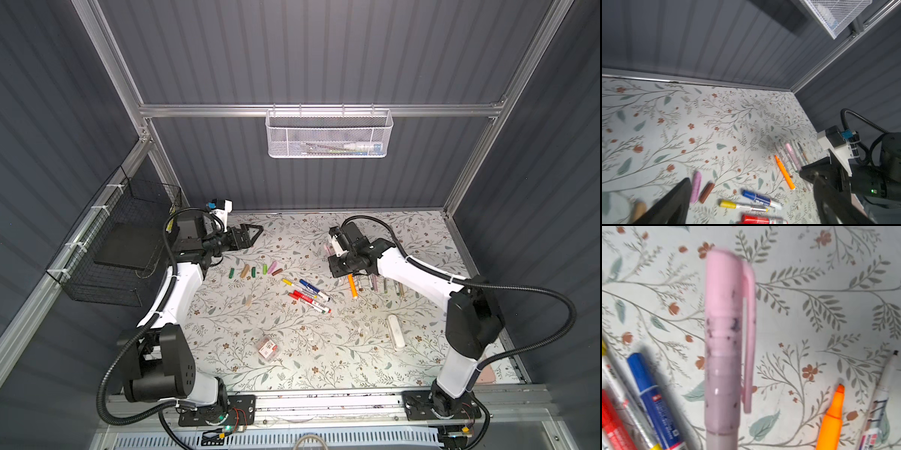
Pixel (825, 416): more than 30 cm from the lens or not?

no

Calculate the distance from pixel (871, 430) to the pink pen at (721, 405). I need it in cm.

16.7 cm

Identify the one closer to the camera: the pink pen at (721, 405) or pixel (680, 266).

the pink pen at (721, 405)

